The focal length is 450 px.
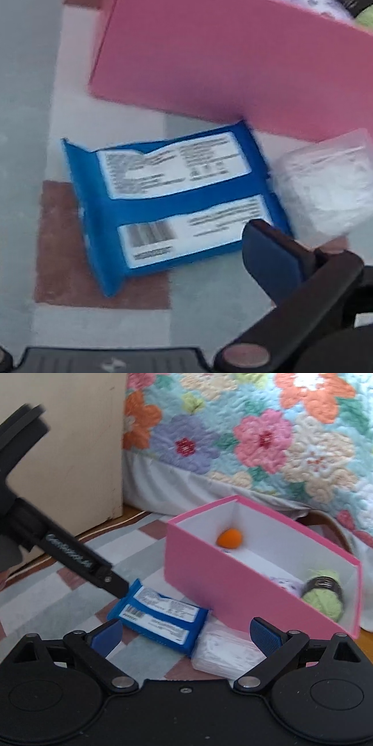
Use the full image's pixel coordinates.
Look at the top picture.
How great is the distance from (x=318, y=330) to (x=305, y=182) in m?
0.202

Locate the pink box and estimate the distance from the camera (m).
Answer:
[276,59], 0.237 m

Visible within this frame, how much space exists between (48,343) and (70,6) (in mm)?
222

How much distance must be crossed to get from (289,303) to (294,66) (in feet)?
0.619

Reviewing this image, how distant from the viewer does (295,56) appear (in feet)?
0.771

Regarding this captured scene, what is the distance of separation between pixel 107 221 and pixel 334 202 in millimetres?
142

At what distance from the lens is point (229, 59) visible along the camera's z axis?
0.780 feet

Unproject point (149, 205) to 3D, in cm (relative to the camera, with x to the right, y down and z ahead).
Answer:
(-1.9, 1.0, 23.2)

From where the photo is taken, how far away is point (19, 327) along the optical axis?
203 mm

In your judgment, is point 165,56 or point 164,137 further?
point 164,137

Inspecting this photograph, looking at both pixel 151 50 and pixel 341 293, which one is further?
pixel 151 50

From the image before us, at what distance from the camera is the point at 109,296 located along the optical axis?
21.1 centimetres

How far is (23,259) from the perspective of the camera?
0.218 meters

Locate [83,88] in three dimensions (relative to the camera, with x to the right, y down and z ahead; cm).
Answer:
(-6.3, -6.0, 27.0)

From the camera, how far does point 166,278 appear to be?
24.2 centimetres

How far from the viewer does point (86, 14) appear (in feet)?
0.964

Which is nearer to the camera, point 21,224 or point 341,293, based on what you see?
point 341,293

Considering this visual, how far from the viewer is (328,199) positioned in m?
0.272
